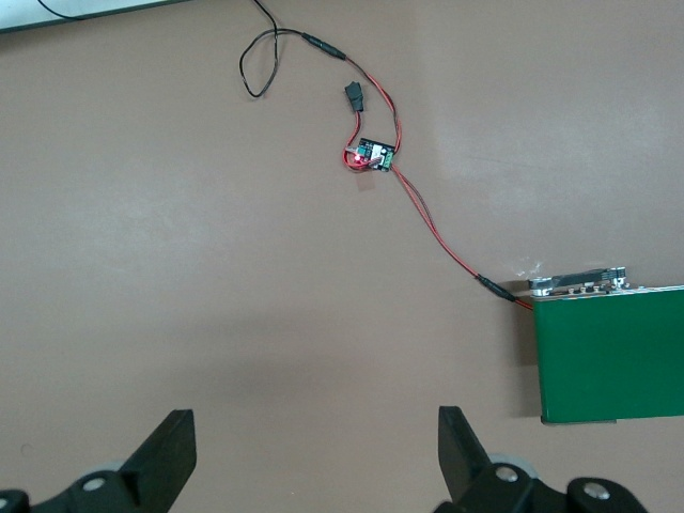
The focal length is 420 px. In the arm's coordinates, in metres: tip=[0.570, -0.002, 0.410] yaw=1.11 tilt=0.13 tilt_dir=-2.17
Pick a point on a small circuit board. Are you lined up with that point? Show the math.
Small circuit board: at (378, 154)
Spot straight below the gripper: (376, 284)
Gap right in the image ≈ 0.006 m
Gap up in the image ≈ 0.177 m
Image right, in the arm's axes = (cos(yaw), sin(yaw)) = (cos(1.11), sin(1.11)) = (0.445, 0.896)
Image up, in the arm's axes = (-sin(yaw), cos(yaw)) = (-0.896, 0.445)
Move = gap right · image right + gap up · image up = 0.006 · (0.445, 0.896) + 0.177 · (-0.896, 0.445) = (-0.156, 0.084) m
Goal = tip + move = (0.570, -0.002) + (-0.156, 0.084) = (0.414, 0.082) m
Length of the move = √((-0.156)² + 0.084²) = 0.177 m
Lined up (within 0.02 m)? 0.177 ≥ 0.02, so no
